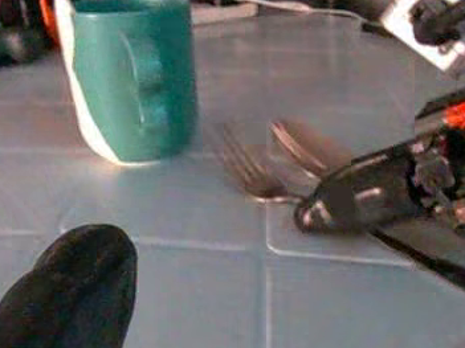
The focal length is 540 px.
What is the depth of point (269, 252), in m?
0.250
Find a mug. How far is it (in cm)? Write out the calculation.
Position in the image: (127, 76)
Edge pixels: (69, 80), (193, 72)
Size in pixels = √((193 - 69)² + (80 - 72)²) = 124 px
Physical size ≈ 7.2 cm
Depth = focal length × physical size / size in pixels = 540 × 7.2 / 124 = 31.4 cm
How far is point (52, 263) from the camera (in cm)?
7.9
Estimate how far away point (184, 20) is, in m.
0.303
